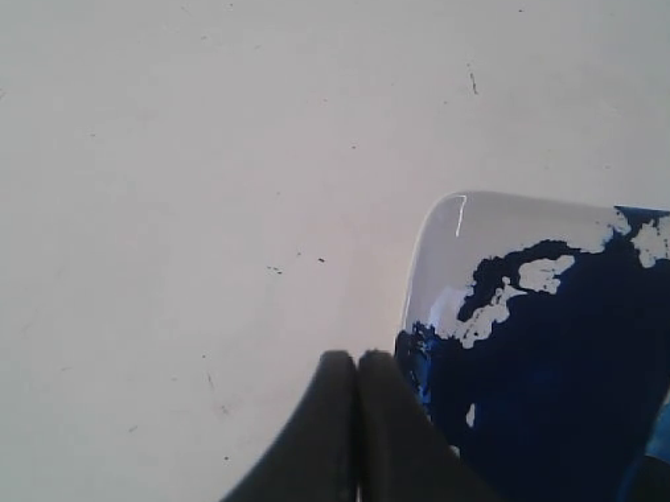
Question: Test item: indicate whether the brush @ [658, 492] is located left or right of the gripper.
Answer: Right

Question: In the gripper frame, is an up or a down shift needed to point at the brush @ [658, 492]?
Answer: Down

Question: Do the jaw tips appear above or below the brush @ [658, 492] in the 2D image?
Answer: Above

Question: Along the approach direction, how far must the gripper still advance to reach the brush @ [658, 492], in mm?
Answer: 91 mm

